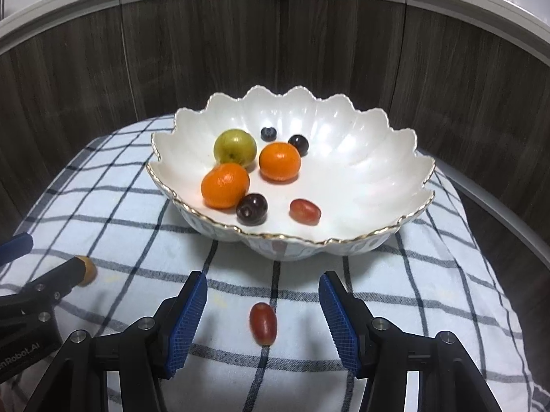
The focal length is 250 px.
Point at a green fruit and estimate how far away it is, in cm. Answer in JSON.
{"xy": [235, 146], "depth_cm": 25.4}
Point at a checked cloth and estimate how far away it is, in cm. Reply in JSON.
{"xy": [289, 396], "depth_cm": 12.0}
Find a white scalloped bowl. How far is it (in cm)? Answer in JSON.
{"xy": [364, 173], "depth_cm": 27.6}
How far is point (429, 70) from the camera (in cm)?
34.9
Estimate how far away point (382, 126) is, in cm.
27.6
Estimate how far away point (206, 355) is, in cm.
14.1
